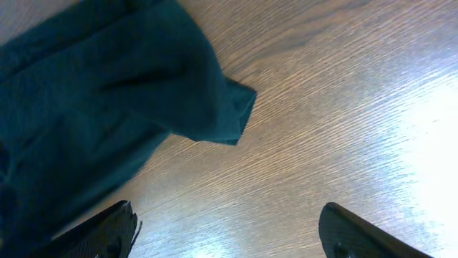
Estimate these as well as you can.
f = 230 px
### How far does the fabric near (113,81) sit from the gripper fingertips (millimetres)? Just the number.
214

